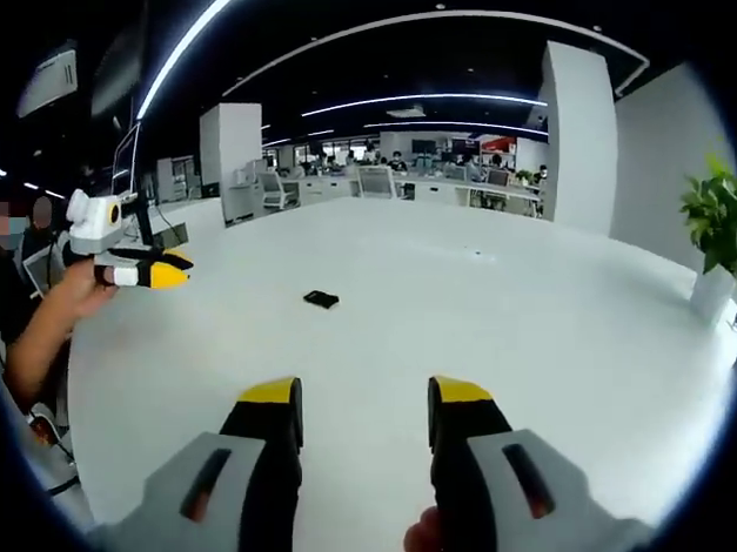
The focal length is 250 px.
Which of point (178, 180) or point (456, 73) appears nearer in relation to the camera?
point (456, 73)

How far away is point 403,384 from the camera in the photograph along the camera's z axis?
0.18m

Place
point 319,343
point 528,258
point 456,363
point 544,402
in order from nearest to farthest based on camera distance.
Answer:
point 544,402 → point 456,363 → point 319,343 → point 528,258

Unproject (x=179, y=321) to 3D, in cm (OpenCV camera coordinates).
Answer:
(-23.9, 5.7, 24.4)

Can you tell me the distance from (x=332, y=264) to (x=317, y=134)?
214.29 inches

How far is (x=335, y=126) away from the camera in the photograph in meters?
4.64

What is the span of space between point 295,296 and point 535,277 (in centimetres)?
36.0

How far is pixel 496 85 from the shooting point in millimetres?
2682

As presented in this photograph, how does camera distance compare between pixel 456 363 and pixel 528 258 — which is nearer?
pixel 456 363

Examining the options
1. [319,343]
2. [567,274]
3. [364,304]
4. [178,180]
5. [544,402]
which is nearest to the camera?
[544,402]

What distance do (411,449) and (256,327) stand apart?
195 millimetres

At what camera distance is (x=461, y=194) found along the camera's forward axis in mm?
2282

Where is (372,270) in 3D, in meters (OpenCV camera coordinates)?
(0.005, -0.008, 0.366)

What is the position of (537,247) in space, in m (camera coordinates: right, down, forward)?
(0.388, -0.066, 0.473)

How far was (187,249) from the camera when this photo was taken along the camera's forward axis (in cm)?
52.3

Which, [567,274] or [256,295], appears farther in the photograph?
[567,274]

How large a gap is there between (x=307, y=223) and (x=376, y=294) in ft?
1.44

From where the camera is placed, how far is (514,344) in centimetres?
20.5

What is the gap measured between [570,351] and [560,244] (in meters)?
0.45

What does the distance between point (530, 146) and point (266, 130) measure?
18.983 feet

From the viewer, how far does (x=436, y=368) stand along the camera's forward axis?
190 millimetres

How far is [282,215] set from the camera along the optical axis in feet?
2.62

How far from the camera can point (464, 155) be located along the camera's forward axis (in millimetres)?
3901
